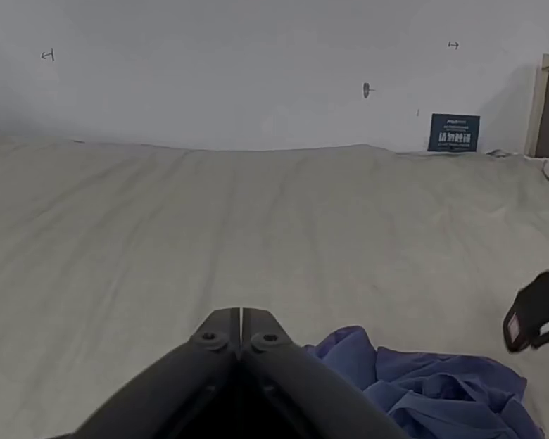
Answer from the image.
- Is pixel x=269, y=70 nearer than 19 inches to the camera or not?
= no
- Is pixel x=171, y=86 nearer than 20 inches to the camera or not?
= no
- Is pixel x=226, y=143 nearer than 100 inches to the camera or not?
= yes
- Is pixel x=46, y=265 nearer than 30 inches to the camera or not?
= yes
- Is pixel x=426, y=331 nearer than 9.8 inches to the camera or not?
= no
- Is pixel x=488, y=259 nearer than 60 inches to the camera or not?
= yes
